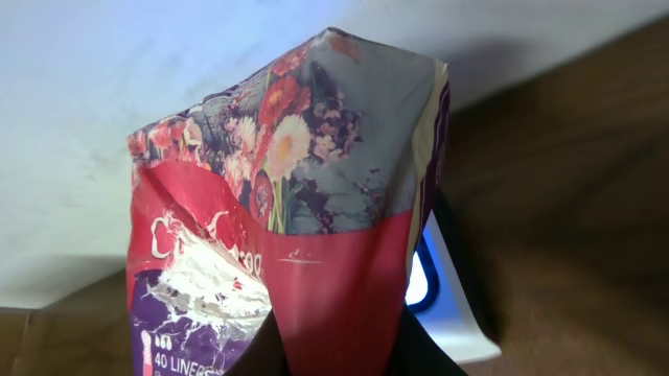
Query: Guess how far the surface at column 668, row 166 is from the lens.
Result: Estimated at 17.7 centimeters.
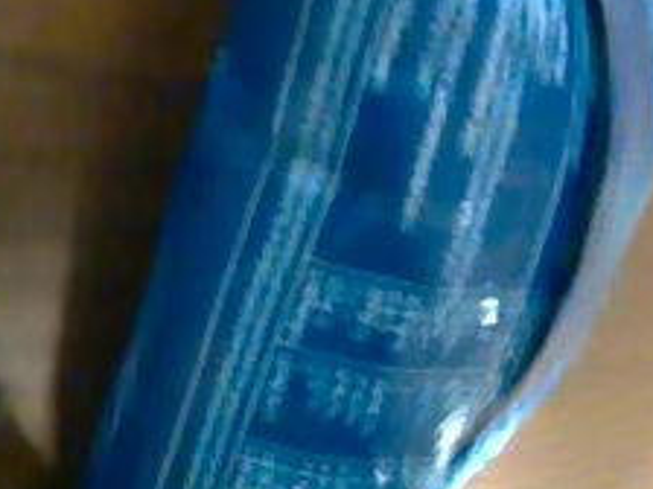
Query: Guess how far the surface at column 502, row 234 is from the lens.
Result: Estimated at 8.0 centimeters.
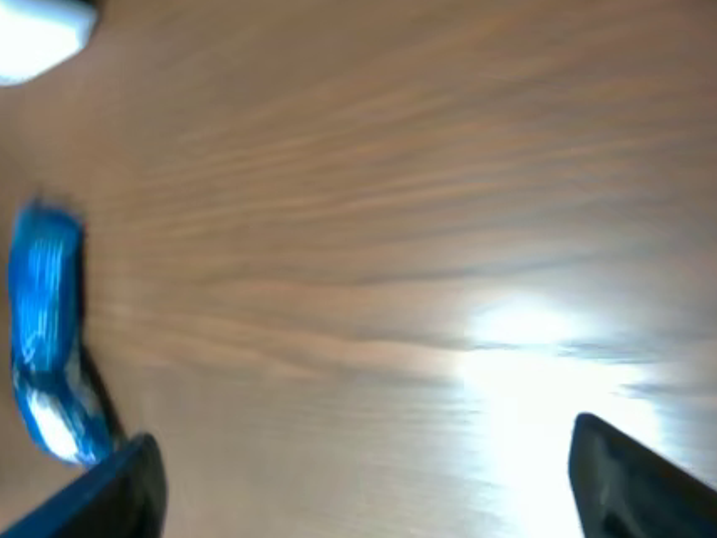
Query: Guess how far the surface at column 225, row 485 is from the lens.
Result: Estimated at 33.6 centimeters.
